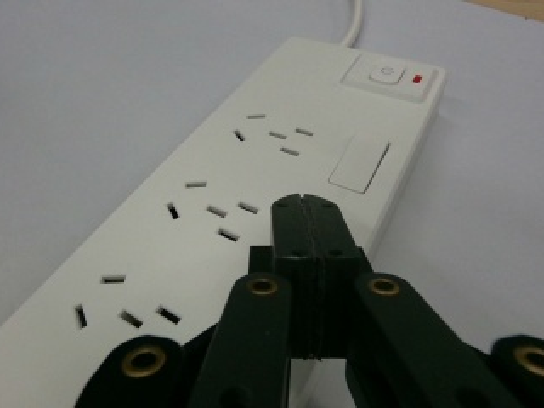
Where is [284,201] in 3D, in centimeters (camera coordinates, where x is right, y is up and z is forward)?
(0.4, 0.1, 11.8)

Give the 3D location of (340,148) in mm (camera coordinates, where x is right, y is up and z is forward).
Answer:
(27, 21, 144)

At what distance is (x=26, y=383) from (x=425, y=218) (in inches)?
5.68

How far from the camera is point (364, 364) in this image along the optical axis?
69 mm

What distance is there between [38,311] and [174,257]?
42mm

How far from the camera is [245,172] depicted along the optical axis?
13.9 cm

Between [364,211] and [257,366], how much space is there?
8.2 centimetres

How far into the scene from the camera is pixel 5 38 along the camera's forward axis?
0.282m

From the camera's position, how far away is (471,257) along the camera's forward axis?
5.43 inches

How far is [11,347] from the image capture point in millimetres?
102

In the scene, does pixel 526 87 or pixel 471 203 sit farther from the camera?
pixel 526 87

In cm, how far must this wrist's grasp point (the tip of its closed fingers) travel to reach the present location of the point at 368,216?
2.6

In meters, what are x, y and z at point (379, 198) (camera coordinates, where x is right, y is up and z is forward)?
(0.037, 0.002, 0.127)

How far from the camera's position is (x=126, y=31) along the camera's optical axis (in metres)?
0.274

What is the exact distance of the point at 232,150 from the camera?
0.484ft

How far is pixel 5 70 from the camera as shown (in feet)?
0.818

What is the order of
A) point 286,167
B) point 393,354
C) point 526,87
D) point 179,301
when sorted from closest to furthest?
point 393,354, point 179,301, point 286,167, point 526,87

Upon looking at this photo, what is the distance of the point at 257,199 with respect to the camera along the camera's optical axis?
5.11 inches

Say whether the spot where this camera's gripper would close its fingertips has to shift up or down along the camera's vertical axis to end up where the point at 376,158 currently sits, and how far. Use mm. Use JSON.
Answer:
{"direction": "up", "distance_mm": 23}

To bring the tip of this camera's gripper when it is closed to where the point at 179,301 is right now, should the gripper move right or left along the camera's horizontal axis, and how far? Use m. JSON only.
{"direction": "left", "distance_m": 0.035}

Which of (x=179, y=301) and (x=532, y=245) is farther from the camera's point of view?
(x=532, y=245)

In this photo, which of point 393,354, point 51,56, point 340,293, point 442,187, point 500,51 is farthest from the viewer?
point 51,56

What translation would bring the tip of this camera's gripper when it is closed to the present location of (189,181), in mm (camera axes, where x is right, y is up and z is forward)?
(-39, 15, 26)

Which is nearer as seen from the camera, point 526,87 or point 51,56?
point 526,87

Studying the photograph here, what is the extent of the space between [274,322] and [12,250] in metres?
0.143

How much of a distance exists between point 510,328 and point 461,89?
0.135m

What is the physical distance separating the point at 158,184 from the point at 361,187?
0.074m
